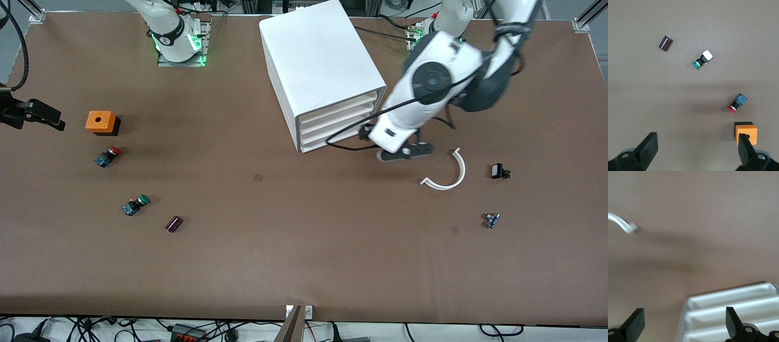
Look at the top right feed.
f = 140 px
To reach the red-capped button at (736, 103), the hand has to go right.
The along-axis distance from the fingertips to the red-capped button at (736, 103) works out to 39 centimeters.
